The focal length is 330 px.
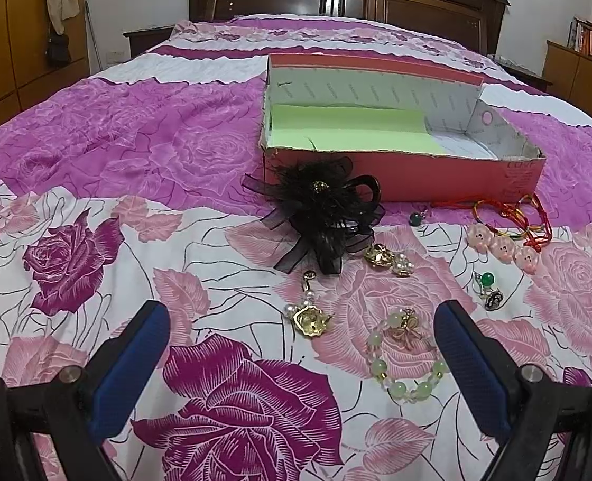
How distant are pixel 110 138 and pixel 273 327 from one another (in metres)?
0.295

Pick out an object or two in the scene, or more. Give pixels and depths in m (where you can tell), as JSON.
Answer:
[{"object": "red open box", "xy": [410, 181], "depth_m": 0.245}, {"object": "gold pendant", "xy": [310, 318], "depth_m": 0.171}, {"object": "green ring", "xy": [489, 289]}, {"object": "black feather brooch", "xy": [323, 210], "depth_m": 0.201}, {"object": "bed", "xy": [93, 155], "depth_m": 0.285}, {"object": "green bead bracelet", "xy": [402, 363]}]

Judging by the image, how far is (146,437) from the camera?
0.368 ft

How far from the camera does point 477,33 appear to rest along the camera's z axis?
147.0 centimetres

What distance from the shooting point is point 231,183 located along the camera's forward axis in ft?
0.865

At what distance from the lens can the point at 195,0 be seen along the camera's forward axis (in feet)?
5.025

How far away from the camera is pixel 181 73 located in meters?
0.593

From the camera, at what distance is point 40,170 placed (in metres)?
0.259

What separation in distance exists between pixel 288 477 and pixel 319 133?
1.075ft

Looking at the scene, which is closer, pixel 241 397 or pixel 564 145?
pixel 241 397

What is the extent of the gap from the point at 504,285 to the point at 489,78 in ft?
3.307

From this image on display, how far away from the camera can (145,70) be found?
60.7 centimetres

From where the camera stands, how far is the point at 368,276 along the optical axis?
0.200 meters

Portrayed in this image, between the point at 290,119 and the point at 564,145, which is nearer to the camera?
the point at 290,119

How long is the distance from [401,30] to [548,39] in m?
1.362

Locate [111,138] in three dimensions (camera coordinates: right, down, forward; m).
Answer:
(-0.211, -0.112, 0.313)

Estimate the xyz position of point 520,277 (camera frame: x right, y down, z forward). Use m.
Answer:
(0.163, 0.030, 0.194)

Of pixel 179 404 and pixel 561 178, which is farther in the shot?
pixel 561 178
